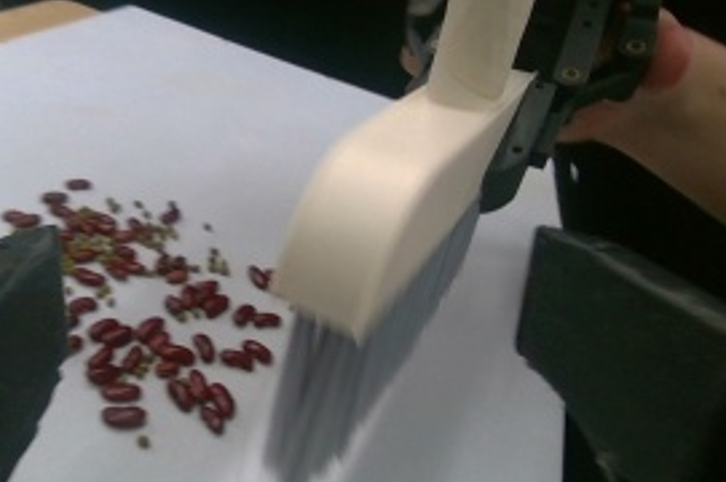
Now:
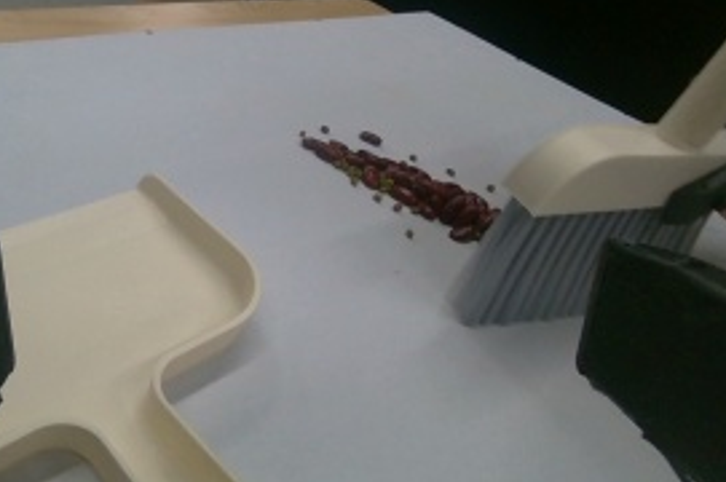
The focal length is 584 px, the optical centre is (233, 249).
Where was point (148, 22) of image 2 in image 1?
out of view
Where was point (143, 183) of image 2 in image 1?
out of view
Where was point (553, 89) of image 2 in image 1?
[263, 68]
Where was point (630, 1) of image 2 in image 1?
out of view
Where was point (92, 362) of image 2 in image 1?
out of view
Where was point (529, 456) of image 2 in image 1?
out of view
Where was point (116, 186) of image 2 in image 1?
out of view
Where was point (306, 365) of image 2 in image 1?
out of view
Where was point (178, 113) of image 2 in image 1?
out of view
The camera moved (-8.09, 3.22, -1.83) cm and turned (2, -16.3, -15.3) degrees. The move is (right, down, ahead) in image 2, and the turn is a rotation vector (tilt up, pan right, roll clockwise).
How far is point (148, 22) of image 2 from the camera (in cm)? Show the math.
Same point in image 1: out of view, so can't triangulate
Estimated depth ≈ 53.0 cm
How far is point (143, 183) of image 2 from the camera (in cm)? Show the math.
Same point in image 1: out of view, so can't triangulate
Estimated depth ≈ 28.4 cm
